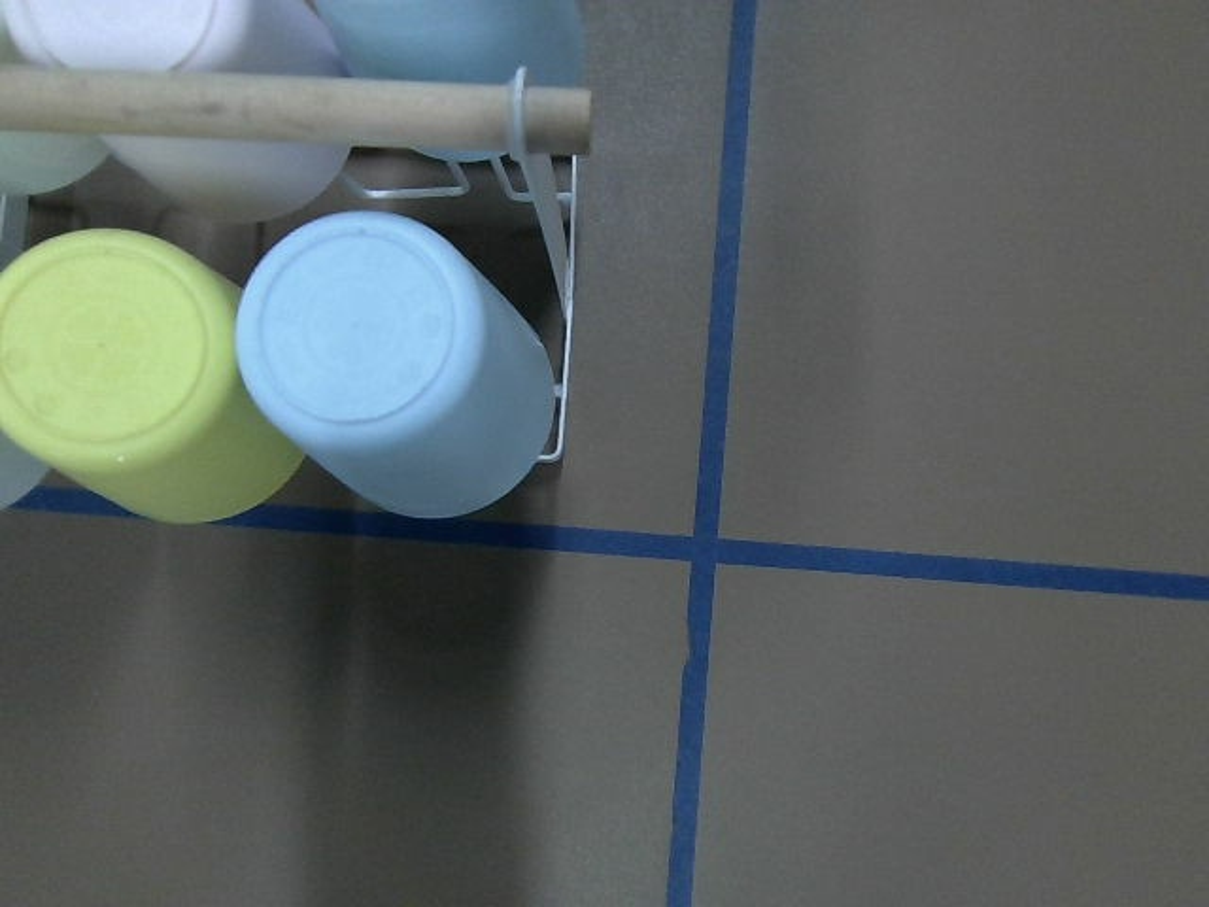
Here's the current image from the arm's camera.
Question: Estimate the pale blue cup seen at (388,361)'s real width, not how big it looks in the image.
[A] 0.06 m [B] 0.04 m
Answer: A

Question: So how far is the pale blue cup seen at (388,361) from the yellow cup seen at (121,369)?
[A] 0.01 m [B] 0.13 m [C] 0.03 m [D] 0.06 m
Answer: D

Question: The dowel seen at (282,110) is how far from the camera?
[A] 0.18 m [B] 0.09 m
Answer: A

